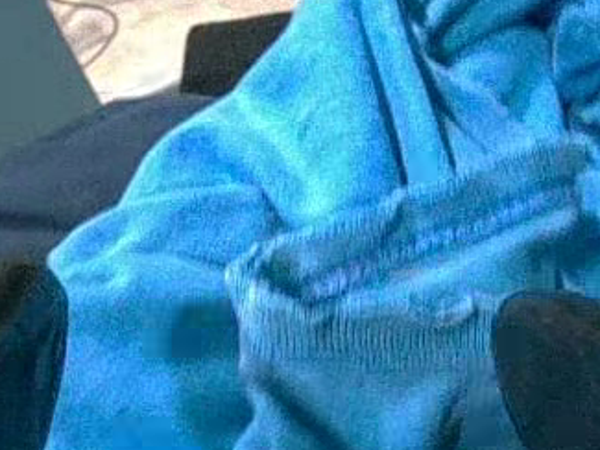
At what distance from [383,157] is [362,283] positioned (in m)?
0.042

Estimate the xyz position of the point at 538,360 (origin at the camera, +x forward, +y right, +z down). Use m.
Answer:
(0.096, 0.029, 0.017)

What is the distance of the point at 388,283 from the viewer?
0.464ft

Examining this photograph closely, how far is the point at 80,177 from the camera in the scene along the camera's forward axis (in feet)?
0.711

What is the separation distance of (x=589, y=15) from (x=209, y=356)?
0.161 m

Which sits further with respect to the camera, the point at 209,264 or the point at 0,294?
the point at 209,264

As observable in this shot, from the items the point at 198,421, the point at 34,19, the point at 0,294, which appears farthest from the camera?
the point at 34,19

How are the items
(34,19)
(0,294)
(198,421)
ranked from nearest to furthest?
1. (0,294)
2. (198,421)
3. (34,19)

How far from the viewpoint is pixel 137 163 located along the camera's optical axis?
0.213 m

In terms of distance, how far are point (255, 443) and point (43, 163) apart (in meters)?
0.141

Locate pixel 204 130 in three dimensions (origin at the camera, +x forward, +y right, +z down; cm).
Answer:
(18.1, -2.4, -2.3)

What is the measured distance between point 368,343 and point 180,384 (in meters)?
0.036

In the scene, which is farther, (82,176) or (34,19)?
(34,19)

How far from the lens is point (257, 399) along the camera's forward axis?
0.417 feet

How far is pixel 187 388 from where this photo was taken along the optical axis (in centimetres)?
13.8

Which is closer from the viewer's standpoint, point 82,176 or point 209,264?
point 209,264

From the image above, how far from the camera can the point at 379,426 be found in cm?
13.1

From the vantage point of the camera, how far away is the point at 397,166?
177 mm

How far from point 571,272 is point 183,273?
0.304 ft

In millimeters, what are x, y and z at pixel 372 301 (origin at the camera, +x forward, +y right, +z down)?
(135, 12, 14)

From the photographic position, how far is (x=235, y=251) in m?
0.153

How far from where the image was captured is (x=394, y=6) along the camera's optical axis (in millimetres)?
205
